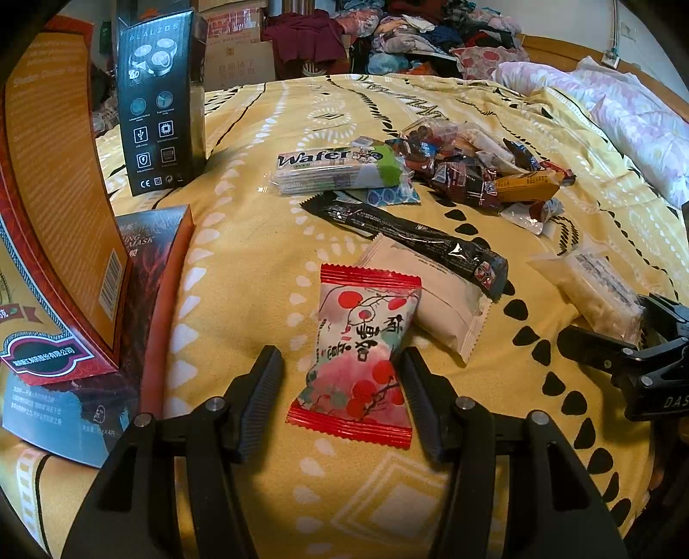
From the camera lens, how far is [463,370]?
103 millimetres

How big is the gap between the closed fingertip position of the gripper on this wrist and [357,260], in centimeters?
5.1

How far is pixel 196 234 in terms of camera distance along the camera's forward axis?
0.154 meters

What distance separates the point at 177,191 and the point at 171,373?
0.572ft

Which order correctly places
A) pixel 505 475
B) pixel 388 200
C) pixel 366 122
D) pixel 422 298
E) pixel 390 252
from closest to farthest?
1. pixel 505 475
2. pixel 422 298
3. pixel 390 252
4. pixel 388 200
5. pixel 366 122

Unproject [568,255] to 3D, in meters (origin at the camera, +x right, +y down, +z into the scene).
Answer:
(0.157, -0.021, 0.134)

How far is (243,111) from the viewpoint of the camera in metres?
0.407

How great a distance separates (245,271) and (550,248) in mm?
225

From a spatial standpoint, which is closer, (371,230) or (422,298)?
(422,298)

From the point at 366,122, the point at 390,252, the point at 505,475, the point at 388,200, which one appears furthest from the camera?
the point at 366,122

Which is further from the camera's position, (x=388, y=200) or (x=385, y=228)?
(x=388, y=200)

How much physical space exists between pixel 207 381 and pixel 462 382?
10.7 cm

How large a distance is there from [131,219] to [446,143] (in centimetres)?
32.1

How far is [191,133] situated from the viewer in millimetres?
186

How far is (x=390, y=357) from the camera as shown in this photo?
9.8cm

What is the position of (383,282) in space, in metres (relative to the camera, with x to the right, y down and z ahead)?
(0.018, -0.002, 0.118)

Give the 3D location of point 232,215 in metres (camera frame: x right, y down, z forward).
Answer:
(-0.076, -0.049, 0.167)

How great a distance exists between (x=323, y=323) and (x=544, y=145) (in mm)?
614

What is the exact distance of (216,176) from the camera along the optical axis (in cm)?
20.5

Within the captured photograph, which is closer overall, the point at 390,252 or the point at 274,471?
the point at 274,471

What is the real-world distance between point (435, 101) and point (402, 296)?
688 mm

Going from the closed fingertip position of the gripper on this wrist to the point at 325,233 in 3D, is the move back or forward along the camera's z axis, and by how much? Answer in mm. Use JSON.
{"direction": "forward", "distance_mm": 29}

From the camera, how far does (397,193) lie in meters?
0.193

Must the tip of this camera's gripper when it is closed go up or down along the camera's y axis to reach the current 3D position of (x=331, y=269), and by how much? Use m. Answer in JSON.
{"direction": "up", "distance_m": 0.043}

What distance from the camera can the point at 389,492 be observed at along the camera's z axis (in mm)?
68

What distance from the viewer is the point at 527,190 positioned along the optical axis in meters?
0.173

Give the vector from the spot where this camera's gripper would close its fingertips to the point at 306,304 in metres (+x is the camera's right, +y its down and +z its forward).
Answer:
(-0.017, -0.026, -0.007)
